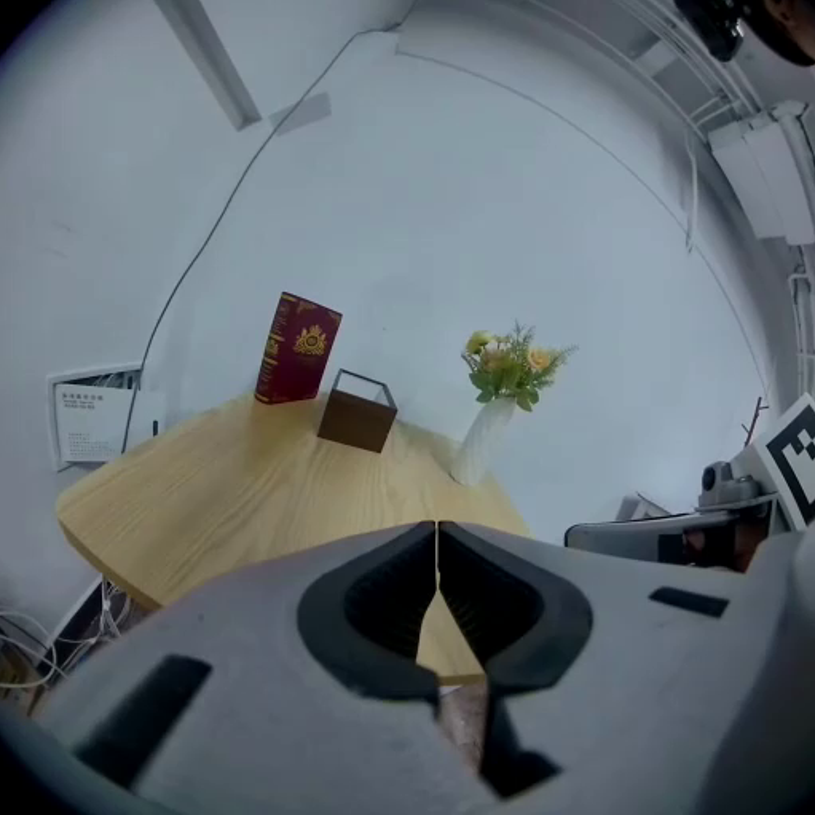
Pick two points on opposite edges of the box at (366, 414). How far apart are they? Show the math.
Actual size ≈ 12.6 cm
Endpoints: (327, 401), (393, 423)
Size in the image = √((393 − 327)² + (423 − 401)²) = 70 px
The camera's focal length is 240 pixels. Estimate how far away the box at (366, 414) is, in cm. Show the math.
Distance from the camera = focal length × actual size / size in the image = 240 × 12.6 / 70 = 43.2 cm
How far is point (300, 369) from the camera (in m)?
0.482
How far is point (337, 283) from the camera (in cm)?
58.1
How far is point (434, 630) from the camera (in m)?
0.168
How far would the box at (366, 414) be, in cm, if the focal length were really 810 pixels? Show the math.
Distance from the camera = focal length × actual size / size in the image = 810 × 12.6 / 70 = 145.8 cm
